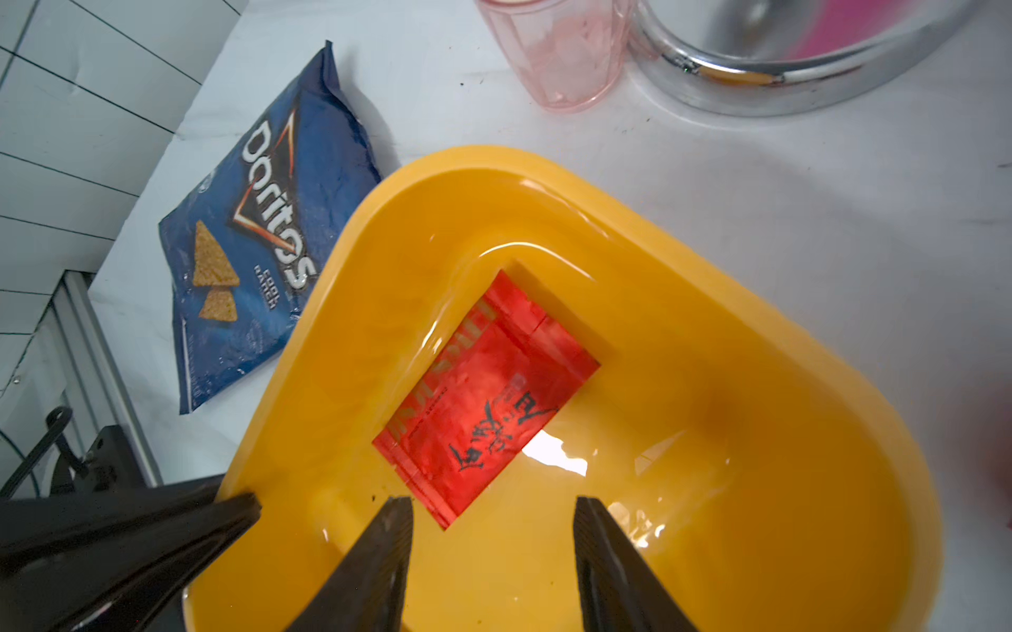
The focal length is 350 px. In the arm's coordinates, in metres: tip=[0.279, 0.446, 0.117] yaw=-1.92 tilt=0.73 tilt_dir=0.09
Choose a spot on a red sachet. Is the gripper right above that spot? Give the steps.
Red sachet: at (511, 367)
Going straight down, the gripper lands at: (557, 461)
Offset right in the picture ≈ -0.011 m
Offset up in the picture ≈ 0.040 m
Picture right, in the arm's axes = (cos(yaw), sin(yaw)) = (cos(-1.92), sin(-1.92)) = (-0.342, -0.940)
Picture up, in the arm's axes = (-sin(yaw), cos(yaw)) = (0.940, -0.342)
Move = offset right × picture right + offset up × picture up = -0.011 × (-0.342, -0.940) + 0.040 × (0.940, -0.342) = (0.041, -0.003) m
Goal = tip + move = (0.279, 0.446) + (0.041, -0.003) = (0.320, 0.443) m
Length of the move = √(0.041² + (-0.003)²) = 0.041 m
Lined up (within 0.02 m)? 0.041 ≥ 0.02, so no
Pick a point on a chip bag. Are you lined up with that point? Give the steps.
Chip bag: at (251, 233)
Going straight down, the gripper lands at: (557, 461)
Offset right in the picture ≈ -0.219 m
Offset up in the picture ≈ 0.134 m
Picture right, in the arm's axes = (cos(yaw), sin(yaw)) = (cos(-1.92), sin(-1.92)) = (-0.342, -0.940)
Picture up, in the arm's axes = (-sin(yaw), cos(yaw)) = (0.940, -0.342)
Move = offset right × picture right + offset up × picture up = -0.219 × (-0.342, -0.940) + 0.134 × (0.940, -0.342) = (0.201, 0.160) m
Goal = tip + move = (0.279, 0.446) + (0.201, 0.160) = (0.480, 0.606) m
Length of the move = √(0.201² + 0.160²) = 0.257 m
Lined up (within 0.02 m)? 0.257 ≥ 0.02, so no
